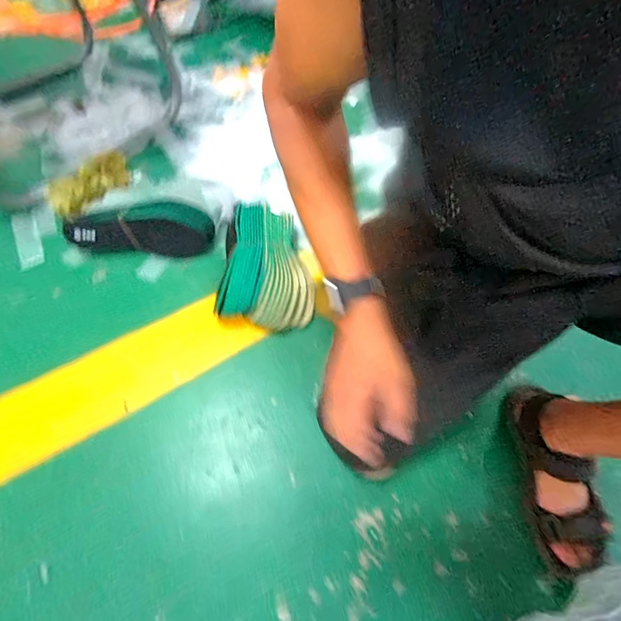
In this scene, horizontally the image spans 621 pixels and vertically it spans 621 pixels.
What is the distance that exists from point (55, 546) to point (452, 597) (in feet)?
1.824

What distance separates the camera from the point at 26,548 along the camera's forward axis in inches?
19.10

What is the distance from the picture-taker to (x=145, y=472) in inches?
21.91

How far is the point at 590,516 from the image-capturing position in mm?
486

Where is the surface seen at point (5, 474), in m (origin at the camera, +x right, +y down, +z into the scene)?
(-0.432, 0.232, 0.491)

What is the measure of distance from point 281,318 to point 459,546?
0.447 metres

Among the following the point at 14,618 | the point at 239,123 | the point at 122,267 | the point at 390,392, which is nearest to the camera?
the point at 390,392

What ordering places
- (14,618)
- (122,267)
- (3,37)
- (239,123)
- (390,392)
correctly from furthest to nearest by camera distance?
(3,37), (239,123), (122,267), (14,618), (390,392)

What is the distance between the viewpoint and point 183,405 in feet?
2.028

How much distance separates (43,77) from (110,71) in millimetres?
184

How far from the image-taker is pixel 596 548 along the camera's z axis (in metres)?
0.464

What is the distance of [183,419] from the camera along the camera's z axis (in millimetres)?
606

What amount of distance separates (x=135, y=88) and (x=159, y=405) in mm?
954

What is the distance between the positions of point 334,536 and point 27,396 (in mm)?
521

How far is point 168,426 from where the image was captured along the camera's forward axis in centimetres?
59.7

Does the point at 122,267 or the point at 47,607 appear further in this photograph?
the point at 122,267

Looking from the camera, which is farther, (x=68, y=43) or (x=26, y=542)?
(x=68, y=43)

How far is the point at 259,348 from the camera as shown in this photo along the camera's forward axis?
669 millimetres

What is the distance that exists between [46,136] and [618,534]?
137.6 cm

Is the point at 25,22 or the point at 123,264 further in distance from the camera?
the point at 25,22

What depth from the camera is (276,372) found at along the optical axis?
0.642 m

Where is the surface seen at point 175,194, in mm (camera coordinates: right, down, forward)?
(-281, -242, 718)

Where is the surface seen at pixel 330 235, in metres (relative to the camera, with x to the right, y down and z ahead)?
(0.020, -0.077, 0.350)
